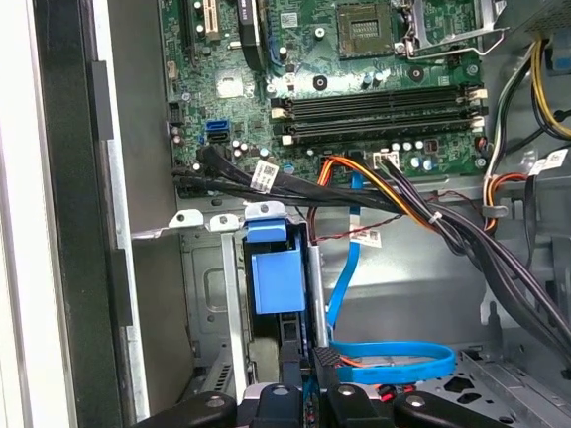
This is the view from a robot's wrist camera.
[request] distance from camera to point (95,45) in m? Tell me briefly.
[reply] I'd estimate 0.157 metres.
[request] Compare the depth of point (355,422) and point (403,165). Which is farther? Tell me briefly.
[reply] Point (403,165) is further.
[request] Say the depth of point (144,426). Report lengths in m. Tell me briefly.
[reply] It's about 0.096 metres away.
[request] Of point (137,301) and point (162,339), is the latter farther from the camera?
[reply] yes
